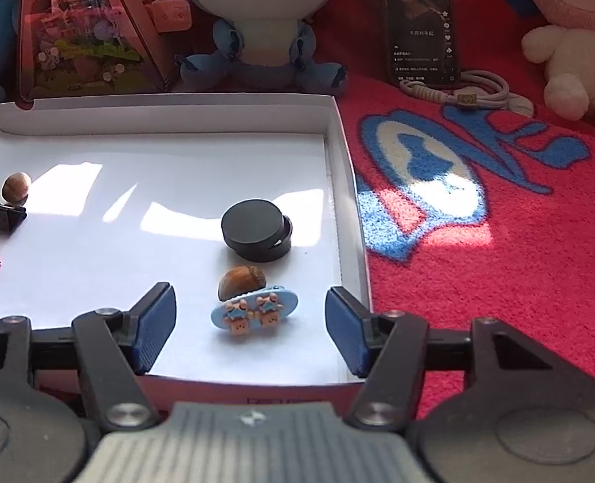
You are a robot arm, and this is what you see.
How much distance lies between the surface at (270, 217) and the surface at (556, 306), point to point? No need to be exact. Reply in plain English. Around 17 centimetres.
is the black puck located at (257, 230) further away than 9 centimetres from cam Yep.
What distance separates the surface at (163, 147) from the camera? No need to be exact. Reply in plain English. Estimated at 30 centimetres.
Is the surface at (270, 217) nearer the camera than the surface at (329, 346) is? Nope.
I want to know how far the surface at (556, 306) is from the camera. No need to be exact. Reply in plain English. About 20 centimetres.
